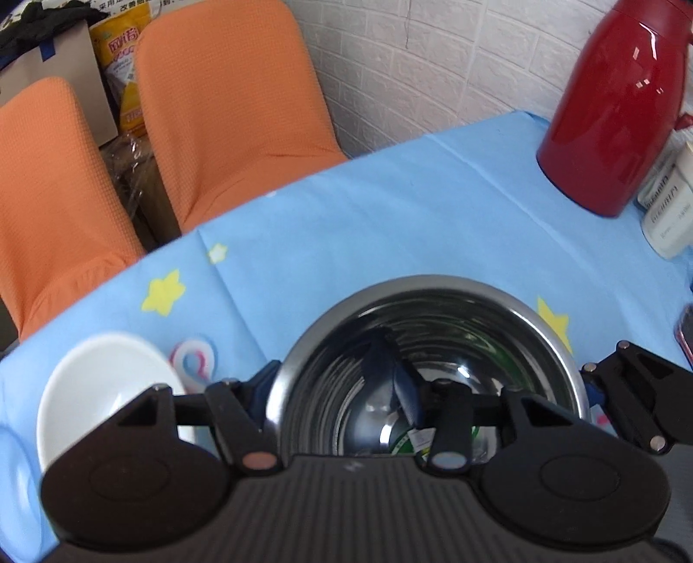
[request] How far away does the white brick-patterned wall @ (433, 56) sit from the point where this was shot?
[reply] 18.4 in
[request] Camera distance of the small white bowl @ (104, 381)?
[reply] 5.5 in
[request] For this image, determine the depth of the steel bowl @ (433, 329).
[reply] 6.1 in
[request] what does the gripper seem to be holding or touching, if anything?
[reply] looks like the metal bowl, though it's hard to be sure
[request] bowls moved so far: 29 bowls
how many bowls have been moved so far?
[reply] 29 bowls have been moved so far.
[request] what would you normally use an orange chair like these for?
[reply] sitting on
[request] Find the distance between the blue tablecloth @ (390, 217) and the camera.
[reply] 9.9 in
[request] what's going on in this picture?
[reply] a black gripper is over a table with a blue star-patterned cloth, with a shiny metal bowl in front of it and orange chairs along the far side.
